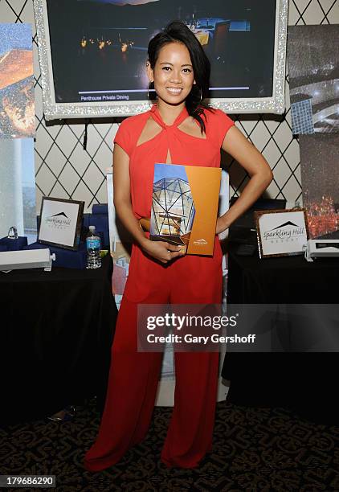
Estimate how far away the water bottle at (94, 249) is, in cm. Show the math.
Edges: (93, 225), (93, 268)
Physical size ≈ 19.0 cm
Size in the image = 268 − 225 = 43 px
Focal length ≈ 440 px
Depth = focal length × physical size / size in the image = 440 × 19.0 / 43 = 194.4 cm
